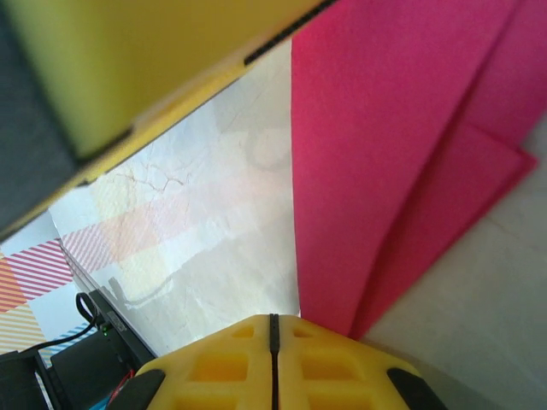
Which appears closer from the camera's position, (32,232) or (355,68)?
(355,68)

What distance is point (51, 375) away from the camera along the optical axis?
0.305 metres

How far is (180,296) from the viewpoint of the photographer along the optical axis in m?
0.171

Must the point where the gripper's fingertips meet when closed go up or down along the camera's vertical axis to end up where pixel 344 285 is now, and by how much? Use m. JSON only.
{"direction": "up", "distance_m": 0.018}

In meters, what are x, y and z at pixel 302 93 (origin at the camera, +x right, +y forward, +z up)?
(0.006, 0.065, 0.022)

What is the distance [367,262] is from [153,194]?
0.109 m

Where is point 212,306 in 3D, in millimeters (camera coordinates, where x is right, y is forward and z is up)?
(-24, 144, -43)

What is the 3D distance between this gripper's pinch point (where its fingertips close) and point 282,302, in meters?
0.010

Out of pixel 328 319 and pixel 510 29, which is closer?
pixel 510 29

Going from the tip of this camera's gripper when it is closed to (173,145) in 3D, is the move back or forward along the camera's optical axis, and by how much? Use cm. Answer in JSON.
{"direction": "forward", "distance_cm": 2.4}

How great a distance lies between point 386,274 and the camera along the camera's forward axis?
2.56 inches

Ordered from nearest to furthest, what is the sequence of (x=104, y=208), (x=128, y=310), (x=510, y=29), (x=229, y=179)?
1. (x=510, y=29)
2. (x=229, y=179)
3. (x=104, y=208)
4. (x=128, y=310)

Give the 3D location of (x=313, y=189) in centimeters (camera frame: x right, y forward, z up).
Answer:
(0.9, 7.0, 0.4)

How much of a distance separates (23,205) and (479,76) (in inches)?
2.08

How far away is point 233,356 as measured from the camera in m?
0.069

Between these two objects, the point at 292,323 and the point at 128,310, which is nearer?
the point at 292,323

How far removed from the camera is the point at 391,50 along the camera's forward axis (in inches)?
1.95

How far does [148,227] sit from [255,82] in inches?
4.67

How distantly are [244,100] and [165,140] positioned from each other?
0.051 meters

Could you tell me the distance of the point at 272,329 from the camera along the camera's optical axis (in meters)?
0.079

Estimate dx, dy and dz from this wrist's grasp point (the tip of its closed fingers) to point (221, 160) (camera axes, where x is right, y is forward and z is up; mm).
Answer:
(-15, 4, 48)

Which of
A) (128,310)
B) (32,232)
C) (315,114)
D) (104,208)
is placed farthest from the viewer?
(32,232)

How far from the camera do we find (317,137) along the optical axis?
0.214 feet

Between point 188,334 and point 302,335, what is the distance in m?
0.126

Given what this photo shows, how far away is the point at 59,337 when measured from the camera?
0.586 meters

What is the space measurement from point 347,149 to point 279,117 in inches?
0.79

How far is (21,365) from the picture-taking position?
292mm
